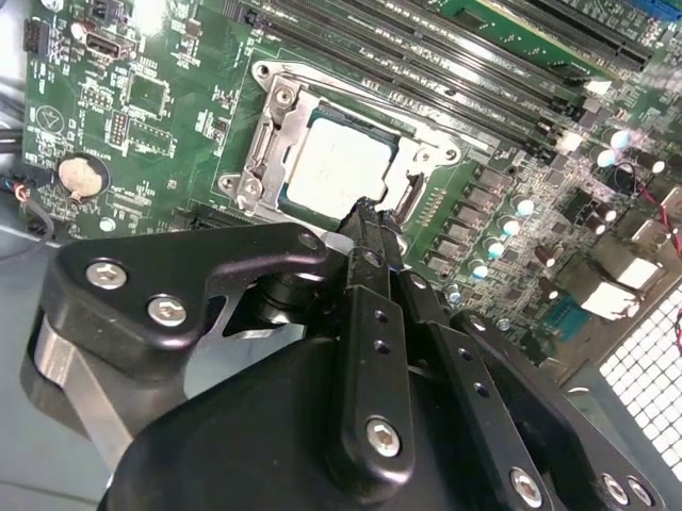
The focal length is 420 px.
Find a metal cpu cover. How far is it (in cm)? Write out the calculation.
Pixel: (321, 154)
Edge pixels: (254, 137), (437, 166)
Apparent span = √((437 − 254)² + (166 − 137)²) = 185 px
Physical span ≈ 8.6 cm
Depth = focal length × physical span ÷ apparent span = 420 × 8.6 ÷ 185 = 19.5 cm
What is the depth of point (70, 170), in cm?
19.9
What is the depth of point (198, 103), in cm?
19.0
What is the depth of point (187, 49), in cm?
17.9
